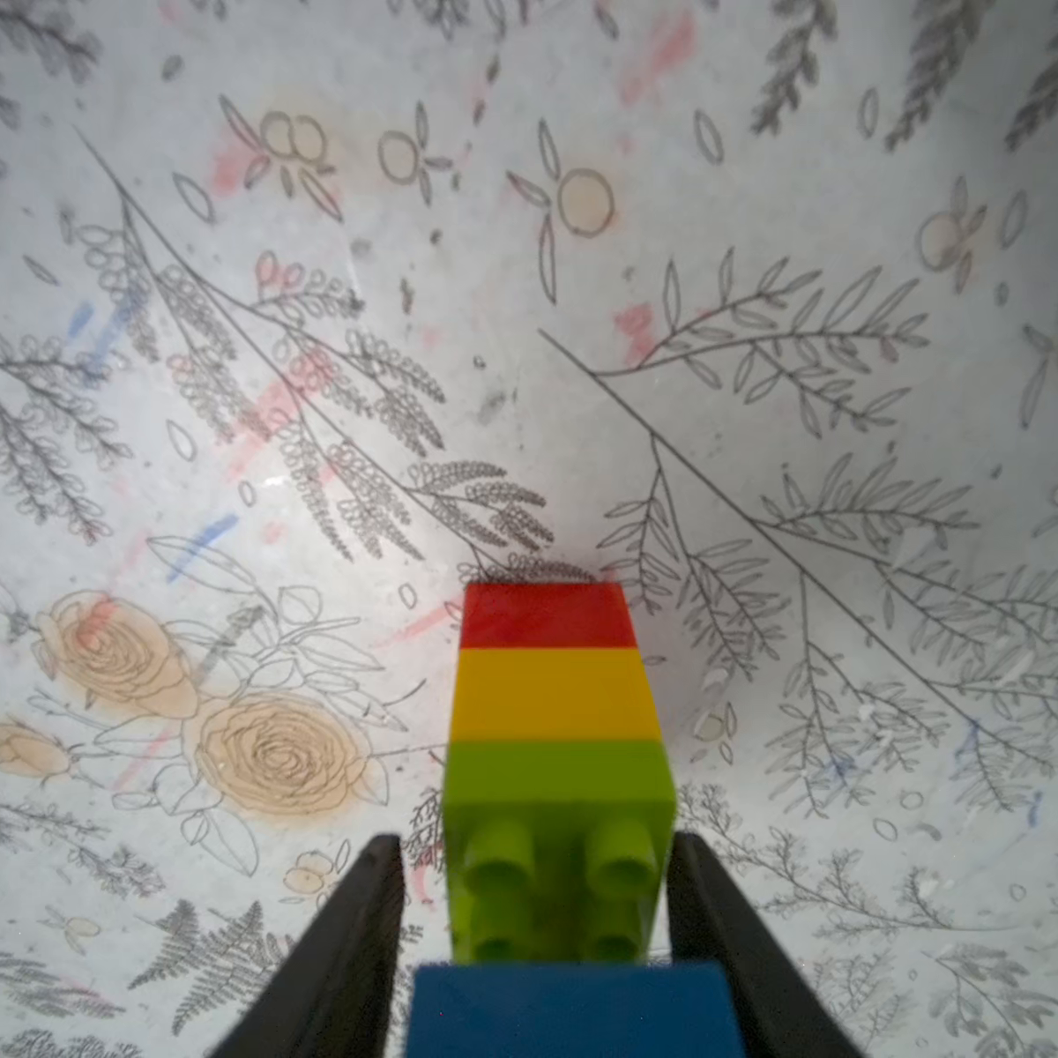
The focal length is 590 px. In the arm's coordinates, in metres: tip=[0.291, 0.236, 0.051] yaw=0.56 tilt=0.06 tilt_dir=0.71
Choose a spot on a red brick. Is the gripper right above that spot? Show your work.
Red brick: at (542, 615)
Spot straight below the gripper: (537, 866)
Offset right in the picture ≈ 0.003 m
Offset up in the picture ≈ 0.027 m
Picture right, in the arm's axes = (cos(yaw), sin(yaw)) = (cos(0.56), sin(0.56)) = (0.847, 0.531)
Picture up, in the arm's axes = (-sin(yaw), cos(yaw)) = (-0.531, 0.847)
Move = offset right · picture right + offset up · picture up = 0.003 · (0.847, 0.531) + 0.027 · (-0.531, 0.847) = (-0.012, 0.024) m
Target = tip + move = (0.291, 0.236) + (-0.012, 0.024) = (0.279, 0.260) m
Length of the move = √((-0.012)² + 0.024²) = 0.027 m
Lined up (within 0.02 m)? 0.027 ≥ 0.02, so no
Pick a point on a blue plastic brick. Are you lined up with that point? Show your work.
Blue plastic brick: at (576, 1012)
Spot straight below the gripper: (537, 866)
Offset right in the picture ≈ 0.002 m
Offset up in the picture ≈ 0.025 m (measured in the arm's xy plane; from this camera angle, the point appears below the landing spot)
Picture right, in the arm's axes = (cos(yaw), sin(yaw)) = (cos(0.56), sin(0.56)) = (0.847, 0.531)
Picture up, in the arm's axes = (-sin(yaw), cos(yaw)) = (-0.531, 0.847)
Move = offset right · picture right + offset up · picture up = 0.002 · (0.847, 0.531) + 0.025 · (-0.531, 0.847) = (-0.012, 0.022) m
Target = tip + move = (0.291, 0.236) + (-0.012, 0.022) = (0.279, 0.258) m
Length of the move = √((-0.012)² + 0.022²) = 0.025 m
Lined up (within 0.02 m)? 0.025 ≥ 0.02, so no
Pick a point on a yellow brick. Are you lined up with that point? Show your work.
Yellow brick: at (552, 693)
Spot straight below the gripper: (537, 866)
Offset right in the picture ≈ 0.003 m
Offset up in the picture ≈ 0.024 m
Picture right, in the arm's axes = (cos(yaw), sin(yaw)) = (cos(0.56), sin(0.56)) = (0.847, 0.531)
Picture up, in the arm's axes = (-sin(yaw), cos(yaw)) = (-0.531, 0.847)
Move = offset right · picture right + offset up · picture up = 0.003 · (0.847, 0.531) + 0.024 · (-0.531, 0.847) = (-0.010, 0.022) m
Target = tip + move = (0.291, 0.236) + (-0.010, 0.022) = (0.281, 0.258) m
Length of the move = √((-0.010)² + 0.022²) = 0.024 m
Lined up (within 0.02 m)? 0.024 ≥ 0.02, so no
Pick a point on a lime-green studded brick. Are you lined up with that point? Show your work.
Lime-green studded brick: at (555, 778)
Spot straight below the gripper: (537, 866)
Offset right in the picture ≈ 0.003 m
Offset up in the picture ≈ 0.023 m
Picture right, in the arm's axes = (cos(yaw), sin(yaw)) = (cos(0.56), sin(0.56)) = (0.847, 0.531)
Picture up, in the arm's axes = (-sin(yaw), cos(yaw)) = (-0.531, 0.847)
Move = offset right · picture right + offset up · picture up = 0.003 · (0.847, 0.531) + 0.023 · (-0.531, 0.847) = (-0.010, 0.021) m
Target = tip + move = (0.291, 0.236) + (-0.010, 0.021) = (0.281, 0.257) m
Length of the move = √((-0.010)² + 0.021²) = 0.023 m
Lined up (within 0.02 m)? 0.023 ≥ 0.02, so no
